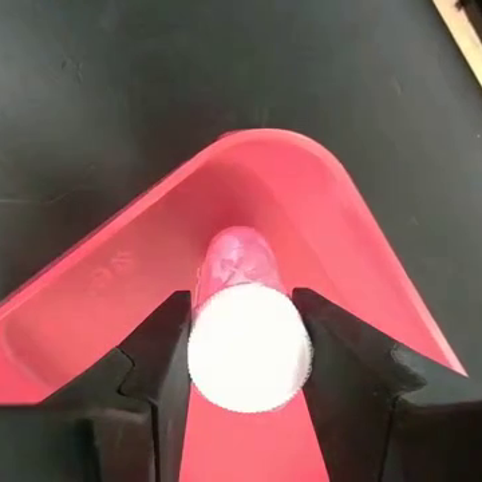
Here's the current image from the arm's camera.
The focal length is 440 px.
[request] Estimate the width of the white cap at 248,342: is it below 2.2 inches?
a) Yes b) No
[reply] a)
[request] Where is the bright red plastic bin at 263,181 vertically in the frame compared to the white cap at 248,342, up or down?
a) down b) up
[reply] b)
[request] Would carrying the bright red plastic bin at 263,181 to the white cap at 248,342 move it farther from the camera or closer to the camera?
a) farther b) closer
[reply] b)
